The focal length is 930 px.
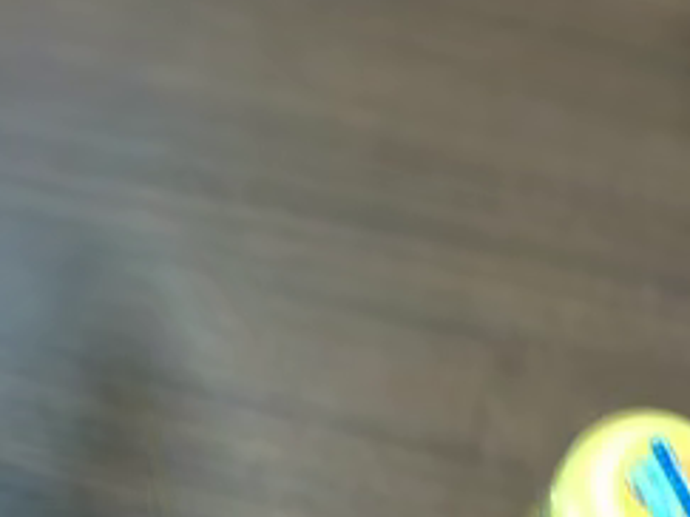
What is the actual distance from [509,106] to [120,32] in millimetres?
184

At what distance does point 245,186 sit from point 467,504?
0.550 ft

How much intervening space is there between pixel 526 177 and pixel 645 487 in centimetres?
20.5

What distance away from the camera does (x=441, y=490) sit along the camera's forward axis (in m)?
0.343

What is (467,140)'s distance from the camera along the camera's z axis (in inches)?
17.10

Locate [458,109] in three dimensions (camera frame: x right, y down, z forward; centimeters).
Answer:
(5.6, -7.1, 44.4)

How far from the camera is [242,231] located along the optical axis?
401mm

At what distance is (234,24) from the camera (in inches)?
18.28

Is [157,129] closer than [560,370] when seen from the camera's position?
No

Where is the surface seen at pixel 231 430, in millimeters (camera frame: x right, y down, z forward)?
(-41, 65, 353)

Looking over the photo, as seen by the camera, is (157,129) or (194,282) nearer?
(194,282)

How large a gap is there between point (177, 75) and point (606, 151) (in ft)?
0.665

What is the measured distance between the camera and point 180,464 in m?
0.345

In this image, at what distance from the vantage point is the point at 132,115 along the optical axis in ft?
1.415

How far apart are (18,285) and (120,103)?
0.321 feet

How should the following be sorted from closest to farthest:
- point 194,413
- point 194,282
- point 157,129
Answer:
1. point 194,413
2. point 194,282
3. point 157,129

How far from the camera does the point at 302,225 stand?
1.326ft

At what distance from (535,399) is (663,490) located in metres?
0.119

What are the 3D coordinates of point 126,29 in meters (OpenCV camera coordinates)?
(-0.098, -0.105, 0.459)

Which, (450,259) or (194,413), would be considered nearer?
(194,413)

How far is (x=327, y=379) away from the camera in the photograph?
0.366 m

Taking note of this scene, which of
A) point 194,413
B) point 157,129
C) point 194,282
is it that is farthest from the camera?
point 157,129

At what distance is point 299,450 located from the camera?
0.350 m
